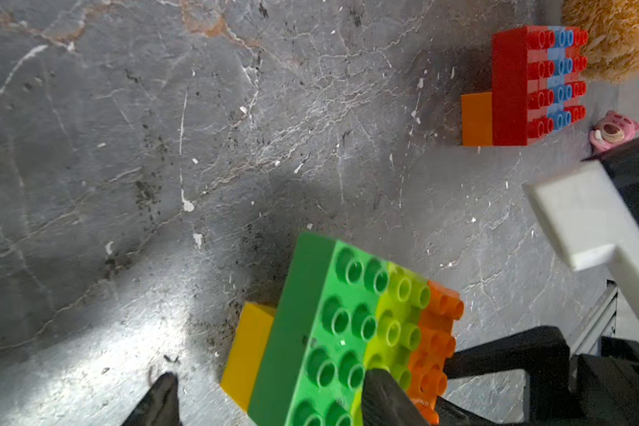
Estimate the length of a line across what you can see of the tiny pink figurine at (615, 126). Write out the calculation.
Real span ≈ 5.4 cm
Edges: (589, 140), (632, 119)
Span in the image = √((632 − 589)² + (140 − 119)²) = 48 px
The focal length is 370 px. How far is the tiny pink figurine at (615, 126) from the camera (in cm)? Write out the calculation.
Depth = focal length × real span ÷ span in the image = 370 × 5.4 ÷ 48 = 41.6 cm
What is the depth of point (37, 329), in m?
0.106
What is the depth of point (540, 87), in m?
0.222
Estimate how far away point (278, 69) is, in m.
0.150
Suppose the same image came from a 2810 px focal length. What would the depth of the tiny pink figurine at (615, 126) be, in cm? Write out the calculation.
Depth = focal length × real span ÷ span in the image = 2810 × 5.4 ÷ 48 = 316.1 cm
